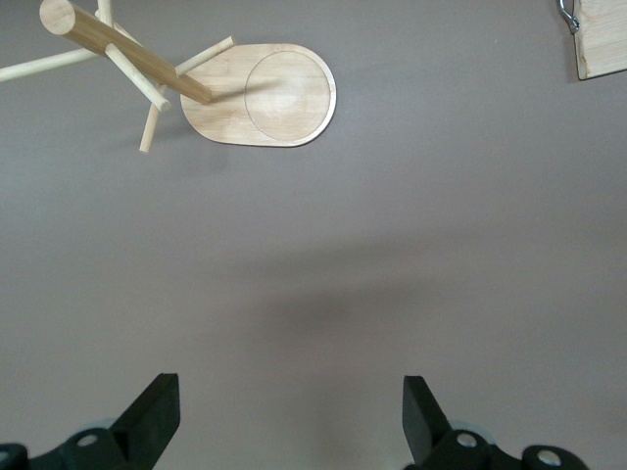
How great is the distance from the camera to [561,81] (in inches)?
19.96

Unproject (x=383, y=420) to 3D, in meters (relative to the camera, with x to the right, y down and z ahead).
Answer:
(0.110, 0.297, 0.619)

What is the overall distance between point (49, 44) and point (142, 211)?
0.868 ft

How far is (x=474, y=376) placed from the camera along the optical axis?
0.595 metres

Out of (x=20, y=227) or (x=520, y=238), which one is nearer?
(x=520, y=238)

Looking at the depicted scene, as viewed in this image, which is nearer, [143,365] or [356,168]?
[356,168]

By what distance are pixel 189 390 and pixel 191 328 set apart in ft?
0.364

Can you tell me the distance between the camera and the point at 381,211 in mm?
554

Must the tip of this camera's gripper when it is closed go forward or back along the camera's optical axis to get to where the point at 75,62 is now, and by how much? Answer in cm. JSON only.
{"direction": "forward", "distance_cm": 14.5}

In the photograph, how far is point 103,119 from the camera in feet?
1.811

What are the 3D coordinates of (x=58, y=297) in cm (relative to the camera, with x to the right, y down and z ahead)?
(-41.8, 9.4, 60.9)

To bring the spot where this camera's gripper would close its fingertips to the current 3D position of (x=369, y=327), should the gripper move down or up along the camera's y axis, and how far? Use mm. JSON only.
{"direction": "down", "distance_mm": 75}

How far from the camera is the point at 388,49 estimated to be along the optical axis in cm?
51.2

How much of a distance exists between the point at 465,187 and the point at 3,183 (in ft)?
2.279

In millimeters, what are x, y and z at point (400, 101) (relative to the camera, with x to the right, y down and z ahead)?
(116, -191, 524)

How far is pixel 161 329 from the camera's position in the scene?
24.00 inches

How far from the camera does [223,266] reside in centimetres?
58.4

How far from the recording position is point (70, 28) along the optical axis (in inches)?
9.89

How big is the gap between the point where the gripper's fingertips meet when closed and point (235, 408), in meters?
0.530

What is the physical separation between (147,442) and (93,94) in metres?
0.572

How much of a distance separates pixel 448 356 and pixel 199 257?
416 mm

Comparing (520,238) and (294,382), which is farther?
(294,382)

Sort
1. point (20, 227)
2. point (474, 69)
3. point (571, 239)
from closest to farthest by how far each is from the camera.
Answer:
point (474, 69), point (571, 239), point (20, 227)

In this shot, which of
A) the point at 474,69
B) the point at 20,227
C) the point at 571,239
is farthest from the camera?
the point at 20,227

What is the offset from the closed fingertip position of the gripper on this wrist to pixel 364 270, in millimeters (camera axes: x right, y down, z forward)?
(83, -15, 408)

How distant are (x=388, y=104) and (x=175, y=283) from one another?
1.364ft

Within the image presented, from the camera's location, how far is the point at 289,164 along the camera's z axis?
54.9cm
